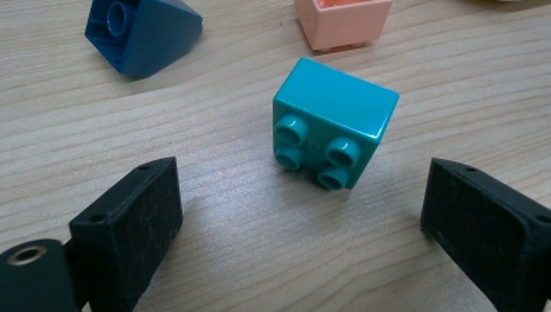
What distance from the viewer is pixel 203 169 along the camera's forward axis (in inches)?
4.37

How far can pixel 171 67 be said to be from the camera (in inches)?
5.30

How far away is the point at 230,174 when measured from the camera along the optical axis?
0.361 ft

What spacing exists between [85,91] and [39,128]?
2.3 cm

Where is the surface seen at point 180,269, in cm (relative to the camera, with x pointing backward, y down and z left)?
(-9.4, 3.6, 3.0)

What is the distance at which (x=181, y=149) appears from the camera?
115mm

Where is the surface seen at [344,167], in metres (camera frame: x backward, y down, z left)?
(-0.087, 0.003, -0.020)

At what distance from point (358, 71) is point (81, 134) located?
0.12m

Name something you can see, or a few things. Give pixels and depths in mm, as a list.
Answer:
- teal brick (333, 130): 84 mm

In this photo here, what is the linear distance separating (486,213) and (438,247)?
0.04m

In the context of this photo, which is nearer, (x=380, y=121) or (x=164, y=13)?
(x=380, y=121)

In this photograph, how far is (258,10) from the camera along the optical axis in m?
0.15

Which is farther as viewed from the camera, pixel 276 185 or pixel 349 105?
pixel 276 185

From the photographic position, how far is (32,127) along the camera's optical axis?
11.9 centimetres

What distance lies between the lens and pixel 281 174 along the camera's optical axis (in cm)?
11.0

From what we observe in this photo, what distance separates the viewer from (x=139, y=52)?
12.1 centimetres

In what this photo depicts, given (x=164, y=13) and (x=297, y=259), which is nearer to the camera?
(x=297, y=259)
